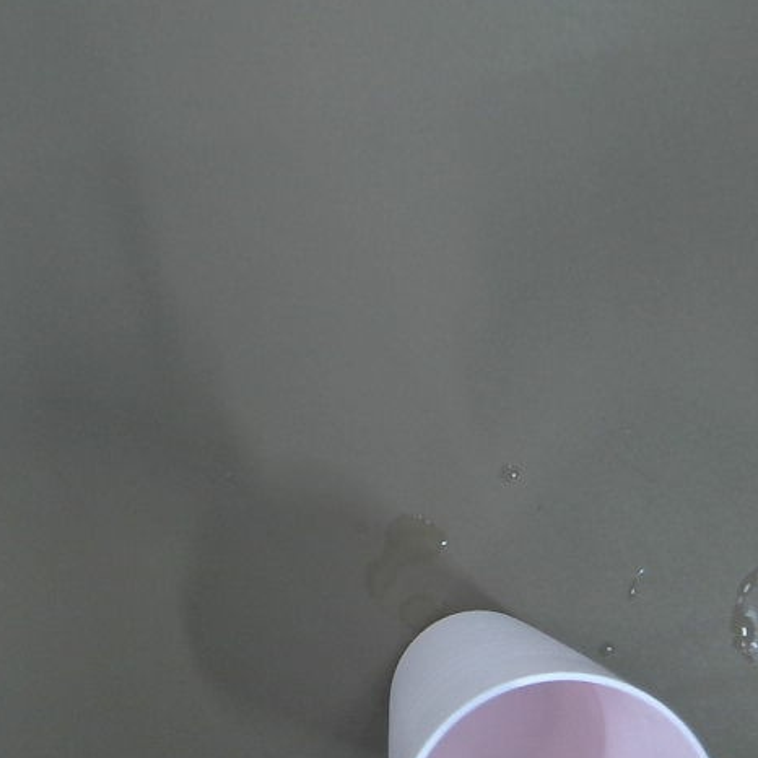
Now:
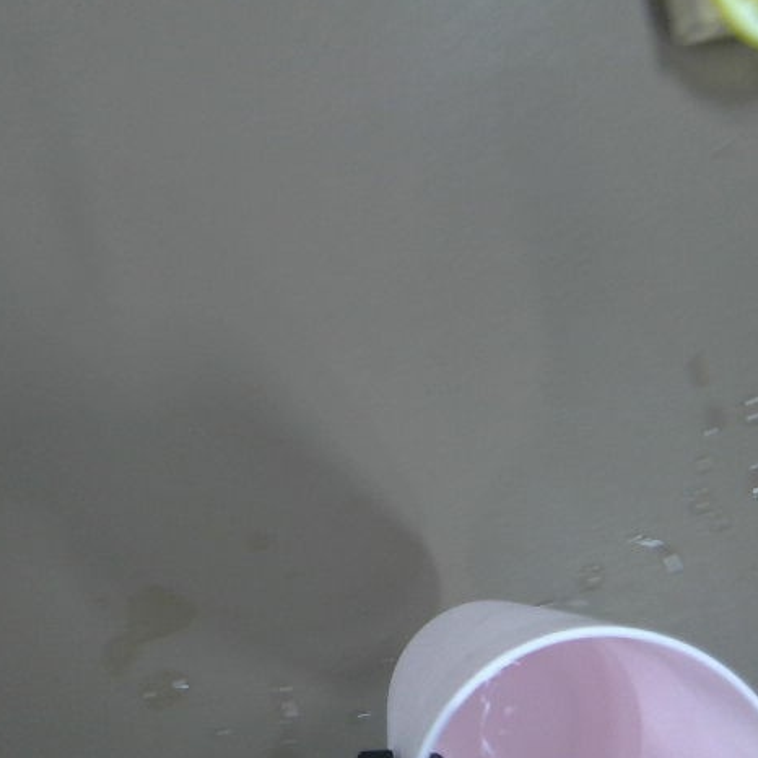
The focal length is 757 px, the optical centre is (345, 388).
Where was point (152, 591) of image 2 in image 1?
[411, 521]
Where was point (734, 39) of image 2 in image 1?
out of view
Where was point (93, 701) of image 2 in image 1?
[356, 625]
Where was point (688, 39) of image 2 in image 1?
out of view
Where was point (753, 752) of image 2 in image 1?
out of view
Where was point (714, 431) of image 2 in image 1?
out of view
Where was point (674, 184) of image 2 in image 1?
out of view
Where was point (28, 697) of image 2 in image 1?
[297, 617]
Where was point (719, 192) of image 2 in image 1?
out of view
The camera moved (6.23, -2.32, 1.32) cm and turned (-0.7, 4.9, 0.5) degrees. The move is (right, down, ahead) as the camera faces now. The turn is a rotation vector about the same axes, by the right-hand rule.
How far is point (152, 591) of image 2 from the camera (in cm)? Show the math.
Match in image 1: (411, 521)
Lens distortion: small
Without the rotation = (411, 521) rotated by (0.7, -4.9, -0.5) degrees = (347, 511)
Disparity in x = 347 - 152 = 195 px
Pixels from centre = 347 - 345 = 2 px
Depth = (focal length * move right - pixels from centre * move ahead) / disparity = (757 * 6.23 - 2 * 1.32) / 195 = (4716.11 - 2.64) / 195 = 4713.47 / 195 = 24.2 cm
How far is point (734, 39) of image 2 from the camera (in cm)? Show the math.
Match in image 1: out of view, so can't triangulate
Depth ~ 26.9 cm
